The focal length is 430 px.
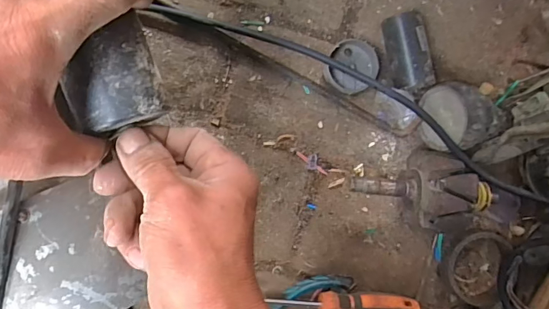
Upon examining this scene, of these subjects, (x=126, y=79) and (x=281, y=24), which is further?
(x=281, y=24)

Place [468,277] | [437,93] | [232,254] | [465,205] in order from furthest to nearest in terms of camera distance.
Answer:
1. [468,277]
2. [437,93]
3. [465,205]
4. [232,254]

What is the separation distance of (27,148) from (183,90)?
0.250 metres

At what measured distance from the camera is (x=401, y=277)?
476 millimetres

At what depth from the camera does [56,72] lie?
20.9 cm

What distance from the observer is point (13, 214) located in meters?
0.253

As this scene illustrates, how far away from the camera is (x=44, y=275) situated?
10.23 inches

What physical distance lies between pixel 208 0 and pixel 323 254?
11.51 inches

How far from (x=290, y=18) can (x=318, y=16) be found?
0.095 ft

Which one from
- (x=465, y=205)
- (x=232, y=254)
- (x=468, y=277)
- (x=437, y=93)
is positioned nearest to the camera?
(x=232, y=254)

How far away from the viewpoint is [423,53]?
434 mm

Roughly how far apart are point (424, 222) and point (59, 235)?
1.020 feet

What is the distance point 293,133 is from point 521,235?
0.278 metres

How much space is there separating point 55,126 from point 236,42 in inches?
10.17

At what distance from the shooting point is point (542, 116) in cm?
42.4

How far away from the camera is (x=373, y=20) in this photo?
0.467 meters

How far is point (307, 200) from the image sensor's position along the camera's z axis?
0.463 meters

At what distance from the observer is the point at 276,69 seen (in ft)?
1.481

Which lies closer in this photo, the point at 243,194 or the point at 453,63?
the point at 243,194

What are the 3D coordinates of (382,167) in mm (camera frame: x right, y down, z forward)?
(117, 14, 470)

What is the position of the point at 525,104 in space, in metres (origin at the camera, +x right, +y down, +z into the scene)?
(0.254, -0.051, 0.439)

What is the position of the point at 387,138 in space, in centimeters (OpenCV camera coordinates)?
(12.2, -1.7, 47.0)
